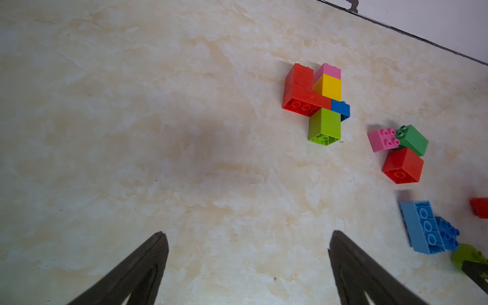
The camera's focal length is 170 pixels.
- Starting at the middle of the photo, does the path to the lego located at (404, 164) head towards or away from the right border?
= towards
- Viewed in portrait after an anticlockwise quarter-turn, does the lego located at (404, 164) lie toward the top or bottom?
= top
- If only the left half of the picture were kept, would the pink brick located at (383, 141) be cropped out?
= yes
